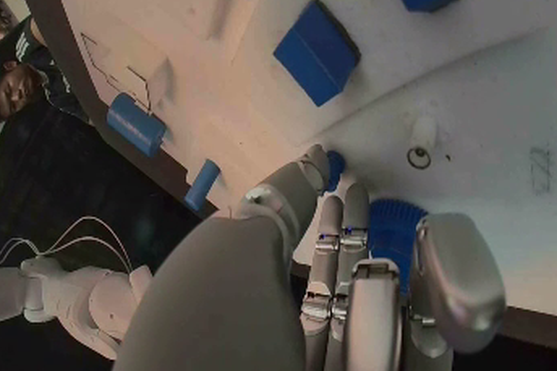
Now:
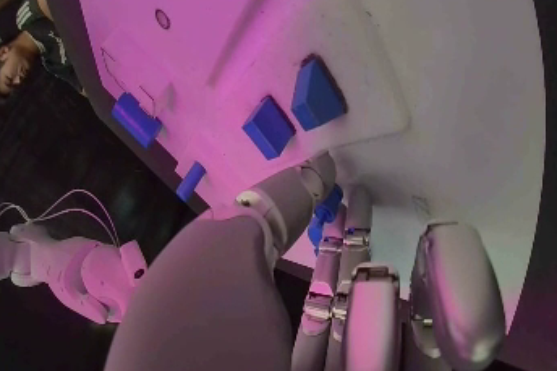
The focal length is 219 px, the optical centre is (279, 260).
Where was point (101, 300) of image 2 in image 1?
[111, 334]
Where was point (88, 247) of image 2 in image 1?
[97, 276]
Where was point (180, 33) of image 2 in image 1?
out of view
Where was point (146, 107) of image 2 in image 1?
[141, 100]
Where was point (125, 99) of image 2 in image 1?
[120, 101]
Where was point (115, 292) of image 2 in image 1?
[125, 324]
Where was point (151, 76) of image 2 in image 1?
[141, 53]
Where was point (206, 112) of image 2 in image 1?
[214, 84]
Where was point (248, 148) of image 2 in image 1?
[277, 118]
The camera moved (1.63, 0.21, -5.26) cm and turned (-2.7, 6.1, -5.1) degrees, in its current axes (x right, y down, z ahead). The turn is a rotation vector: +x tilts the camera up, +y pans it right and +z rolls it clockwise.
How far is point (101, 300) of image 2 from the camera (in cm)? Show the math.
Match in image 1: (111, 334)
Lens distortion: too large to triangulate
Depth ≈ 28.9 cm
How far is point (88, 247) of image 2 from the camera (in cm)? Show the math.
Match in image 1: (97, 276)
Lens distortion: too large to triangulate
Depth ≈ 29.5 cm
